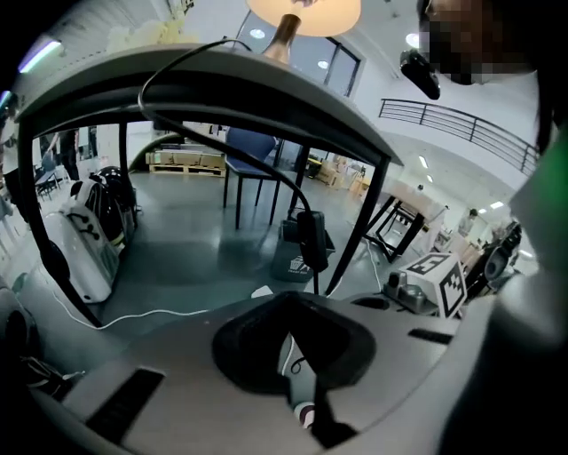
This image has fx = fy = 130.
(1) Report the depth value at pixel <394, 187>. Tell me briefly.
Solution: Depth: 103.2 cm.
(2) Give me the difference in range between pixel <357, 274> and pixel <293, 229>, the first being farther. Tell me briefly.
Solution: 22.5 cm, approximately.
(3) Check: pixel <335, 155> nearer than 500 cm to camera?
Solution: yes
(4) Tell me how far it is between pixel <335, 155> and pixel <394, 187>. Tell me briefly.
Solution: Estimated: 333.4 cm.
(5) Please report the distance between the lens and pixel <403, 258>. Tell me briefly.
Solution: It's roughly 136.3 cm from the lens.
(6) Estimate the extra distance from the camera to pixel <215, 180> compared with pixel <177, 209>. Tell me briefly.
Solution: Around 74.8 cm, I think.
(7) Kindly provide the distance between pixel <357, 274> and pixel <215, 180>. Tell me briefly.
Solution: It comes to 200.0 cm.
